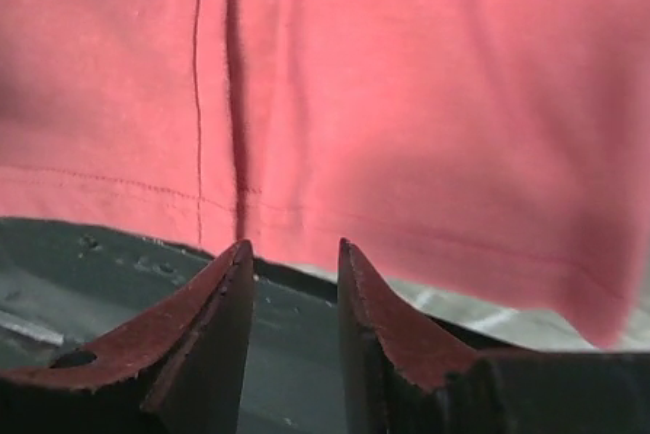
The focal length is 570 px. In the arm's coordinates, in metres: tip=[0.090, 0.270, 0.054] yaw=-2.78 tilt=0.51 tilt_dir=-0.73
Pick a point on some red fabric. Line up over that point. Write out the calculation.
Red fabric: at (426, 51)
Spot straight below the gripper: (331, 193)
Offset right in the picture ≈ 0.026 m
Offset up in the picture ≈ 0.046 m
Picture right, in the arm's axes = (cos(yaw), sin(yaw)) = (cos(-2.78), sin(-2.78)) = (-0.935, -0.354)
Picture up, in the arm's axes = (-sin(yaw), cos(yaw)) = (0.354, -0.935)
Move = offset right × picture right + offset up × picture up = 0.026 × (-0.935, -0.354) + 0.046 × (0.354, -0.935) = (-0.008, -0.052) m
Target = tip + move = (0.090, 0.270) + (-0.008, -0.052) = (0.082, 0.218) m
Distance to move = √((-0.008)² + (-0.052)²) = 0.053 m
Already lined up (within 0.02 m)? 0.053 ≥ 0.02, so no
